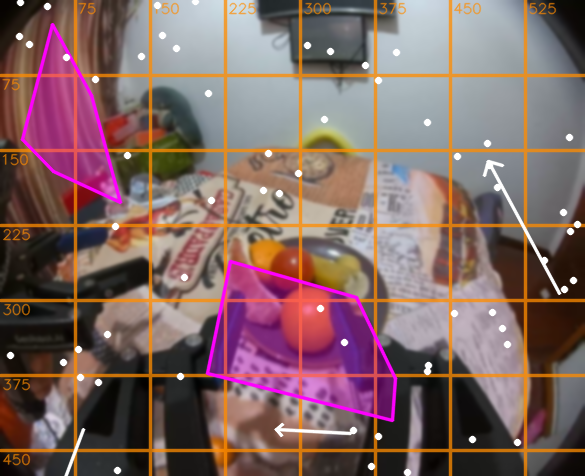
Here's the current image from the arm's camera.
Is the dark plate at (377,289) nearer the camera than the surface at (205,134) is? yes
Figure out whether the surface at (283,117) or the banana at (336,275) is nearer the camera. the banana at (336,275)
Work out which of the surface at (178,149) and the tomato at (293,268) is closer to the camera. the tomato at (293,268)
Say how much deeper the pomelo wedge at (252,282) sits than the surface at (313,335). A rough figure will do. 5 cm
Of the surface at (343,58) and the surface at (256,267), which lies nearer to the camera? the surface at (256,267)
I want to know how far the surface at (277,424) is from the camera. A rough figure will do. 17 cm
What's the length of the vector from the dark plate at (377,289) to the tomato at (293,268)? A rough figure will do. 13 cm
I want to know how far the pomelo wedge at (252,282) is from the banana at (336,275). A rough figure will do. 9 cm
